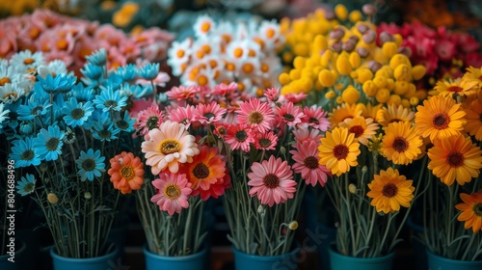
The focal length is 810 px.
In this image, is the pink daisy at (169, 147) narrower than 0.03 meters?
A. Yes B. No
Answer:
B
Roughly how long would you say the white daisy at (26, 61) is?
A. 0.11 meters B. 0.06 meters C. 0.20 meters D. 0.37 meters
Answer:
B
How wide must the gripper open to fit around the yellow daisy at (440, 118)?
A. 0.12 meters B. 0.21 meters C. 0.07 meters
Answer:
C
